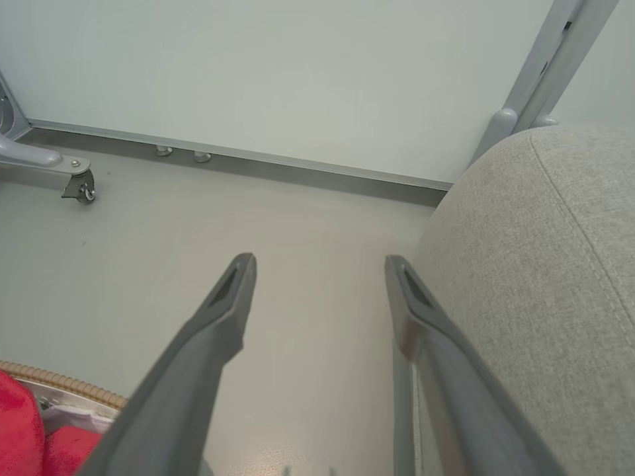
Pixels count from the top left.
Tell me by how much the surface at 181,143 is farther from the camera than the surface at 452,413. Report lengths in inches. Reply in plain English.
Compared with the surface at 452,413, the surface at 181,143 is farther from the lens by 23.5 inches.

How far is it from the caster at 81,188 over to the seat at 579,265? Report lengths in inches. Reply in plain English.
The distance of the caster at 81,188 from the seat at 579,265 is about 28.4 inches.

Pick the nearer of the caster at 81,188 and the seat at 579,265. Reply in plain English.
Comparing the caster at 81,188 and the seat at 579,265, the smaller distance from the camera belongs to the seat.

Find the distance between the surface at 440,209 and the camera. Report lengths in inches. Reply in plain English.
The depth of the surface at 440,209 is 14.6 inches.

Estimate the true distance between the surface at 319,292 and the surface at 478,86. Report lengths in inches. Reply in plain English.
The direct distance between the surface at 319,292 and the surface at 478,86 works out to 16.1 inches.

Give me the range from the camera to the surface at 319,292. Report lengths in inches. Reply in plain English.
Looking through the camera, the surface at 319,292 is about 21.0 inches away.

